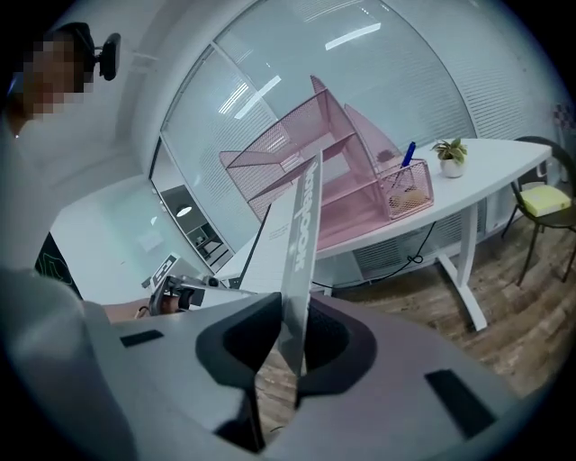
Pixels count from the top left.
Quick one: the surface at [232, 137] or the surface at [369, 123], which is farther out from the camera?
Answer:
The surface at [232, 137] sits farther back.
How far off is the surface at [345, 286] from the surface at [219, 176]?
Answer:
Straight line: 55.4 inches.
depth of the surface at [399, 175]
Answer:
Approximately 6.5 inches.
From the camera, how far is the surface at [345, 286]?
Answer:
Roughly 42.0 inches from the viewpoint.
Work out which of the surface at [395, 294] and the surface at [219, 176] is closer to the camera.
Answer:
It's the surface at [395, 294].
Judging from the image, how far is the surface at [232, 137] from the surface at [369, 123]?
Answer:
About 35.7 inches apart.
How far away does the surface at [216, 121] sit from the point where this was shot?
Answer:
Roughly 31.3 inches from the viewpoint.
